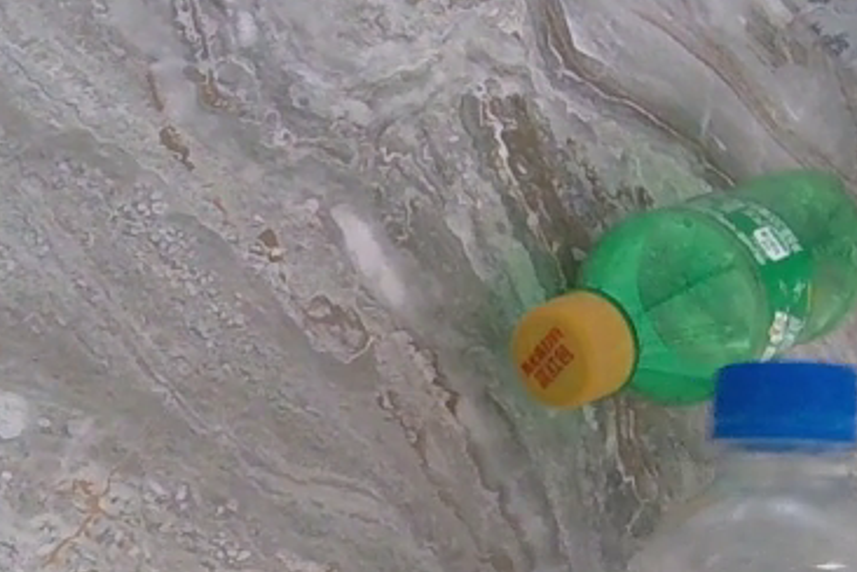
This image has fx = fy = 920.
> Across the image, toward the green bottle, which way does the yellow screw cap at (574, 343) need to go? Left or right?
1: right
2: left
1
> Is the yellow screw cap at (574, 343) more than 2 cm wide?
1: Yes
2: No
1
